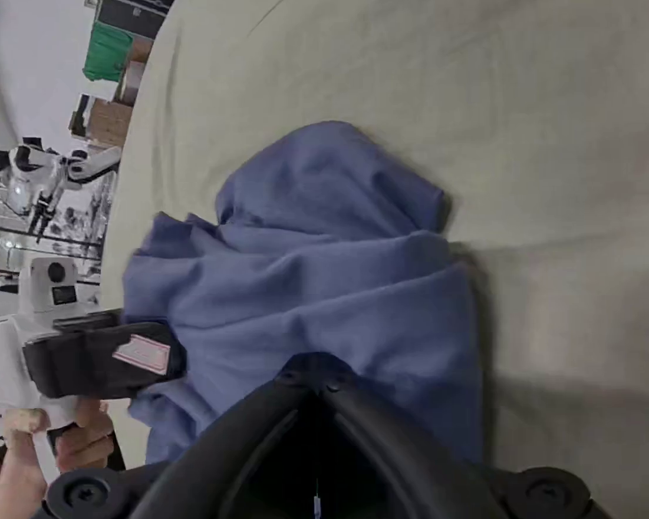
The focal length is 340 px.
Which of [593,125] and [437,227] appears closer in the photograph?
[593,125]

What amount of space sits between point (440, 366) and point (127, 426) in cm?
62.9

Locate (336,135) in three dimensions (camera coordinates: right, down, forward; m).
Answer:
(0.005, -0.054, 0.138)

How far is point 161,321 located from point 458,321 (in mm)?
150

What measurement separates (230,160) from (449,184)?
190mm

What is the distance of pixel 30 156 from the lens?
1.712m

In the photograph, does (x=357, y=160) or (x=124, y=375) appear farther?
(x=124, y=375)

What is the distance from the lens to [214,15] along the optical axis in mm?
373

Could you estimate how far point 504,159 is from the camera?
0.307ft

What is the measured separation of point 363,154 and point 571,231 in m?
0.082

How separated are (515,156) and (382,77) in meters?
0.075

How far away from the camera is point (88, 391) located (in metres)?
0.149

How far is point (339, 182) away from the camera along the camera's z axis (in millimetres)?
135

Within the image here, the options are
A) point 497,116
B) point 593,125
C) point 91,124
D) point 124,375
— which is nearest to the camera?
point 593,125

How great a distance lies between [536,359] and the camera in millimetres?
83

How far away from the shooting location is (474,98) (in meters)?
0.102

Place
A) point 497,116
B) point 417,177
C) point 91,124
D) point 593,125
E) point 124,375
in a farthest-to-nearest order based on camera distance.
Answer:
1. point 91,124
2. point 124,375
3. point 417,177
4. point 497,116
5. point 593,125

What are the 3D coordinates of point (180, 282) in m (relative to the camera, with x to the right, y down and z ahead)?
(-0.073, 0.013, 0.160)

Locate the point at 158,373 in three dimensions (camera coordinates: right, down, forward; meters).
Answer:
(-0.084, 0.060, 0.153)

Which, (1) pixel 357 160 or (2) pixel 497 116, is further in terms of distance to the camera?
(1) pixel 357 160

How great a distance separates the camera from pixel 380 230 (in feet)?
0.404

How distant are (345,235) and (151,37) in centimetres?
598.0

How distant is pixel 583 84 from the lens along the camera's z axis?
7.2 cm
